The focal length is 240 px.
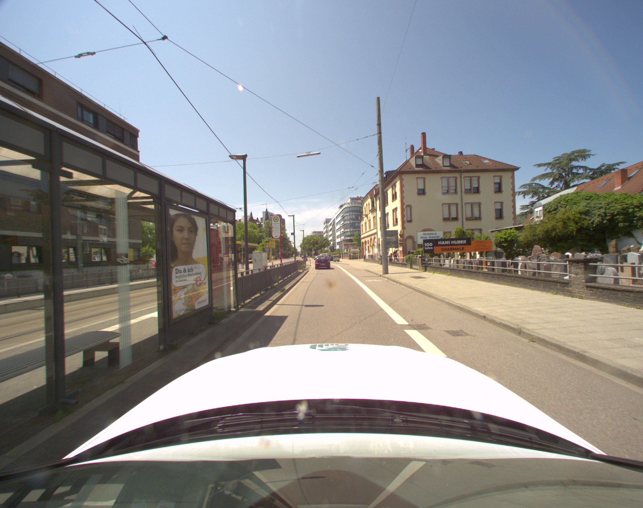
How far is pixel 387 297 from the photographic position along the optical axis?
833 cm

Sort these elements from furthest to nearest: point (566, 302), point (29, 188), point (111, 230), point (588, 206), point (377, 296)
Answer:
point (111, 230) → point (588, 206) → point (377, 296) → point (566, 302) → point (29, 188)

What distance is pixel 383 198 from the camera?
16.6 m

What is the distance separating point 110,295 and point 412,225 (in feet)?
93.9

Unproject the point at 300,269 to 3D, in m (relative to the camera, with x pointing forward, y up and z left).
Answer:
(21.61, -1.54, 2.27)

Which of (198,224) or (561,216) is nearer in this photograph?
(198,224)

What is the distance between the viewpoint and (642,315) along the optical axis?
181 inches

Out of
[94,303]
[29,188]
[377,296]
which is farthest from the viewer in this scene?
[94,303]

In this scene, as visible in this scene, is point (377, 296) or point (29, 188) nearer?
point (29, 188)

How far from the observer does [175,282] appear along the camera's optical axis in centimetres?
385

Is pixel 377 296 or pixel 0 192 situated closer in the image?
pixel 0 192

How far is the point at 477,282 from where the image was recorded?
10.3 m

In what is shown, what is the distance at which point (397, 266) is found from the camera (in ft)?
73.7

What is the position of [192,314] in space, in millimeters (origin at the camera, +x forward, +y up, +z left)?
(4239, -1076, 2350)

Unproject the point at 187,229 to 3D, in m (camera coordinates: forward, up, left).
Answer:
(4.21, 0.40, 2.43)

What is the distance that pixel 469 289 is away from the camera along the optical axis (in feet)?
28.0

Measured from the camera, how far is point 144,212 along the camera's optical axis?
5663 millimetres

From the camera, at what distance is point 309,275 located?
17685 mm

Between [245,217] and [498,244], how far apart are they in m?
19.0

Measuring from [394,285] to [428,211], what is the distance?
865 inches

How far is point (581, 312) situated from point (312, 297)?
6933mm

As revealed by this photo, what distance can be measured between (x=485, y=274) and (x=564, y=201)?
44.2 ft

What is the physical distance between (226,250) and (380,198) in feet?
42.6
